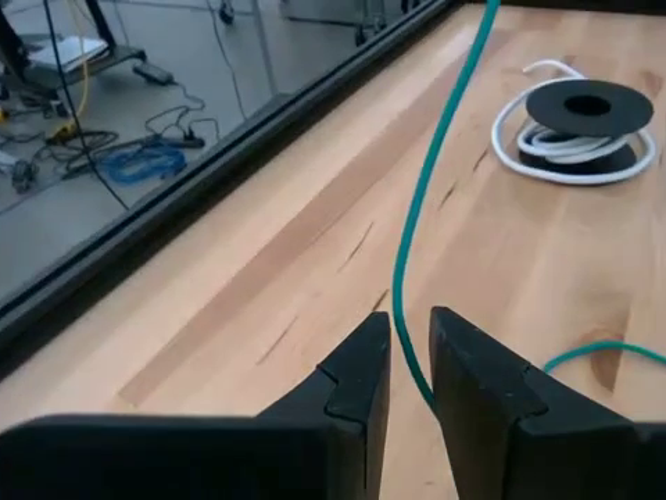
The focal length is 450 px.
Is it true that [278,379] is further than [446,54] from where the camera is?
No

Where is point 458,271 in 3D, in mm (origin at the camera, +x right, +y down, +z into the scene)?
(61, 10, 212)

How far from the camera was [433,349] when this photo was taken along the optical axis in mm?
98

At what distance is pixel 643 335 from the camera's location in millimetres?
172

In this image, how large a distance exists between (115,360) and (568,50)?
1.362 ft

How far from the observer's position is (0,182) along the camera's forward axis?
1.89 meters

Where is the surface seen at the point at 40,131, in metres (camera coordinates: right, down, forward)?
(-1.347, -0.550, 2.196)

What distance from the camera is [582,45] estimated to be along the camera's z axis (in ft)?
1.26

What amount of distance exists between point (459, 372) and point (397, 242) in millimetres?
158

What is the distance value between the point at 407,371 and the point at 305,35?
9.466 ft

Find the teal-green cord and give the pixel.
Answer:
(408,238)

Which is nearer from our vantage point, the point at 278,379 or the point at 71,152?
the point at 278,379

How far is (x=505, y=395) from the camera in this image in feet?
0.20

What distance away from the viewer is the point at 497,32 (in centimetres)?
42.8

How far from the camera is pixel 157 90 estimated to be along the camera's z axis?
2.36m

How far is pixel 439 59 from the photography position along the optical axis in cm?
39.7

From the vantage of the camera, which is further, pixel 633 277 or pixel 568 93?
pixel 568 93

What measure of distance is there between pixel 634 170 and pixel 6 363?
0.33 meters
